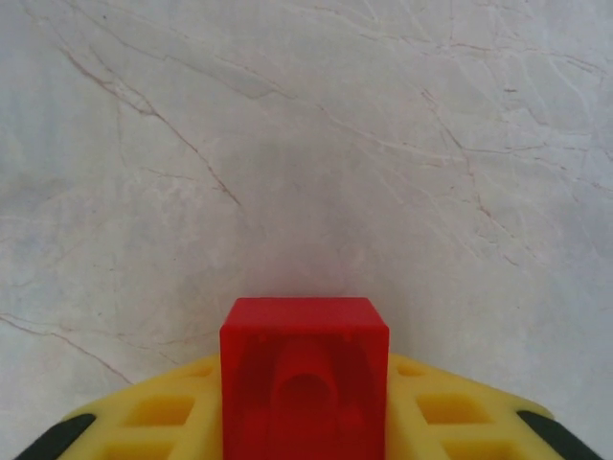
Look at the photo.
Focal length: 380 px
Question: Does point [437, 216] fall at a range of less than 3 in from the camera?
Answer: No.

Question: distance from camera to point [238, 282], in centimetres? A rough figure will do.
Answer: Roughly 9 cm.

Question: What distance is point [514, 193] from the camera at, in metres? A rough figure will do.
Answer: Roughly 0.09 m.

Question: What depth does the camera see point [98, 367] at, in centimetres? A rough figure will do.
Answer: Roughly 9 cm.

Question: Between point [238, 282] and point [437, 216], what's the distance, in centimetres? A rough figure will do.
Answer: Roughly 5 cm.

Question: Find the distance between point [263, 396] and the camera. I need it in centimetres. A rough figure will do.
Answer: Roughly 7 cm.

